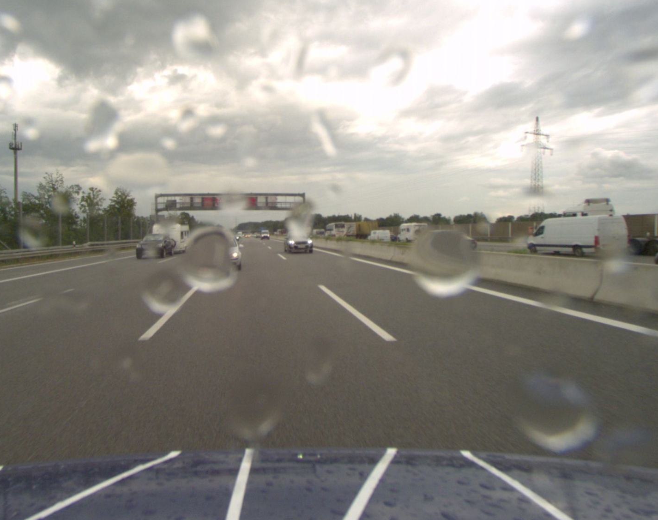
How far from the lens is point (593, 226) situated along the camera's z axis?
29.3 meters

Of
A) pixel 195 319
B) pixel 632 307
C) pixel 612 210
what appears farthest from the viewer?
pixel 612 210

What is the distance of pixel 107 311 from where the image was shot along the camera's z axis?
8.49 m

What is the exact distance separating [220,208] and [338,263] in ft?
171

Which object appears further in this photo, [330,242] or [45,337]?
[330,242]

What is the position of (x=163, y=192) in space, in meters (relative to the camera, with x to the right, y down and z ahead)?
(-28.70, -11.46, 67.40)

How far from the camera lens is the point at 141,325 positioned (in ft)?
23.9

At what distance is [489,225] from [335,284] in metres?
71.1

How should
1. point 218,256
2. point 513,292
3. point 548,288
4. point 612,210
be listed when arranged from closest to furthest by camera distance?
1. point 548,288
2. point 513,292
3. point 218,256
4. point 612,210

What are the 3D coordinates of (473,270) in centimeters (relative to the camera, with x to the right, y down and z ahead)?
(422, 30, 1405)

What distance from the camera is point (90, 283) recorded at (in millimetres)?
13420

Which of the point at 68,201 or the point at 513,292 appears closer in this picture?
the point at 513,292

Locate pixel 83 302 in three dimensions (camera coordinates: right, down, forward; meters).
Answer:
(-6.27, 1.09, 9.75)

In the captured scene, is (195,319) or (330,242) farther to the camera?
(330,242)

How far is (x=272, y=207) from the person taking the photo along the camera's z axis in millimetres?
70163

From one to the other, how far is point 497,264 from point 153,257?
23.7m

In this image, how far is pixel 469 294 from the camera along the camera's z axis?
11.3 meters

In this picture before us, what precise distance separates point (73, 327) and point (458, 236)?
28.1 m

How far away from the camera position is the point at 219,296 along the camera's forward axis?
35.2 feet

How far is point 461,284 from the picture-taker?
43.1 feet

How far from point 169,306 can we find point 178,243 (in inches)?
986

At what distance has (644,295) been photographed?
855cm

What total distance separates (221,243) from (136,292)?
22.2 feet
